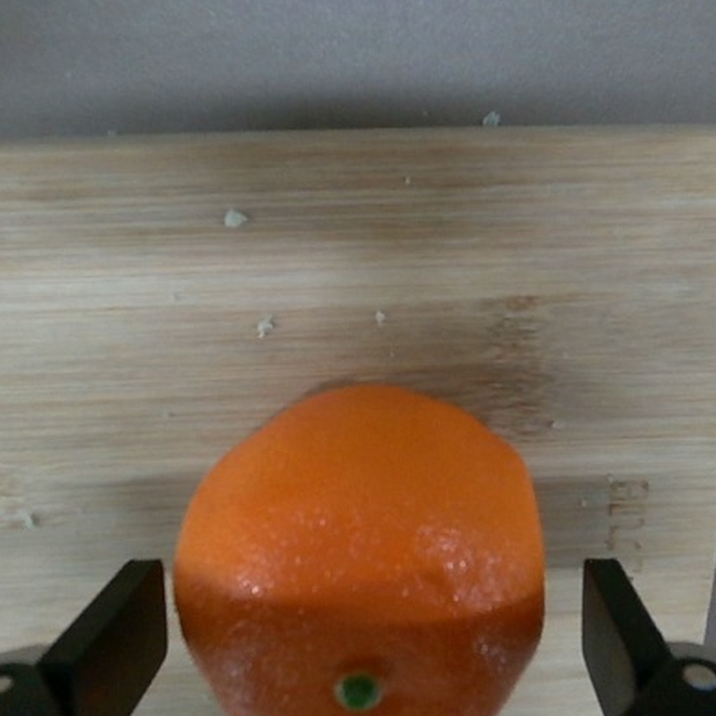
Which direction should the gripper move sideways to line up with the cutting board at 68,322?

Left

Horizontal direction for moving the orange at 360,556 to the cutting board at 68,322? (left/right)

Left

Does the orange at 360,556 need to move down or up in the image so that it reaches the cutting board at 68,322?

Up

